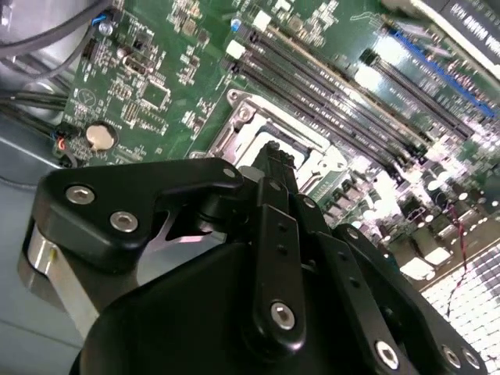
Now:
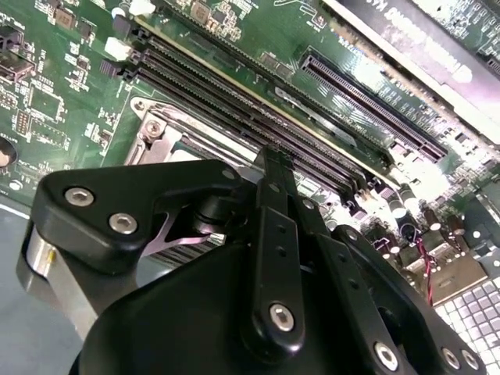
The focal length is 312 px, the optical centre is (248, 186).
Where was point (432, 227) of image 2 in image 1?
[460, 197]
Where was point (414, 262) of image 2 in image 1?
[444, 228]
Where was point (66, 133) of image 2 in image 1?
[166, 120]
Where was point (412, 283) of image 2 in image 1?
[443, 247]
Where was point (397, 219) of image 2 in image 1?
[431, 192]
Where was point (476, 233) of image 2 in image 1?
[494, 203]
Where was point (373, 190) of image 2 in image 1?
[416, 164]
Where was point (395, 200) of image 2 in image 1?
[430, 175]
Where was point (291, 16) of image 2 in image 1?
[362, 28]
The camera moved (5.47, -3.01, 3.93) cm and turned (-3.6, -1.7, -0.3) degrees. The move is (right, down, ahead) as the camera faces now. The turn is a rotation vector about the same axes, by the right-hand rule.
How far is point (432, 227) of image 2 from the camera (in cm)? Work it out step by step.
Match in image 1: (460, 197)
Lens distortion: small
Without the rotation = (460, 197) rotated by (3.6, 1.7, 0.3) degrees = (474, 179)
Disparity in y = 179 - 227 = -48 px
Pixels from centre = 179 - 186 = -7 px
Depth = (focal length * move down - pixels from centre * move ahead) / disparity = (312 * (-3.01) - (-7) * 3.93) / (-48) = (-939.12 - (-27.51)) / (-48) = -911.61 / (-48) = 19.0 cm
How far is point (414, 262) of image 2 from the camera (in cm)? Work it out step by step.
Match in image 1: (444, 228)
Lens distortion: small
Without the rotation = (444, 228) rotated by (3.6, 1.7, 0.3) degrees = (456, 210)
Disparity in y = 210 - 262 = -52 px
Pixels from centre = 210 - 186 = 24 px
Depth = (focal length * move down - pixels from centre * move ahead) / disparity = (312 * (-3.01) - 24 * 3.93) / (-52) = (-939.12 - 94.32) / (-52) = -1033.44 / (-52) = 19.9 cm
